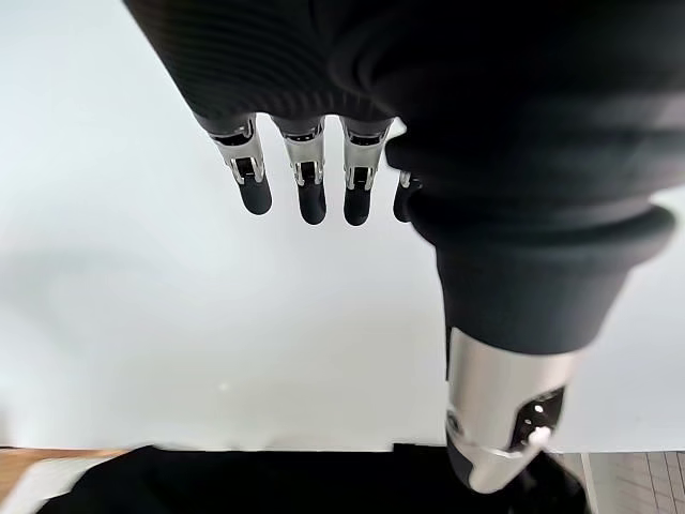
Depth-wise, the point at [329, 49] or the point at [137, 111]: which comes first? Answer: the point at [329, 49]
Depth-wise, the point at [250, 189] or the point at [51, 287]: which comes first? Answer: the point at [250, 189]
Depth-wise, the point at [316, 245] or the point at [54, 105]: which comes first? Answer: the point at [316, 245]
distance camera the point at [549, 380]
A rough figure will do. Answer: about 7 cm
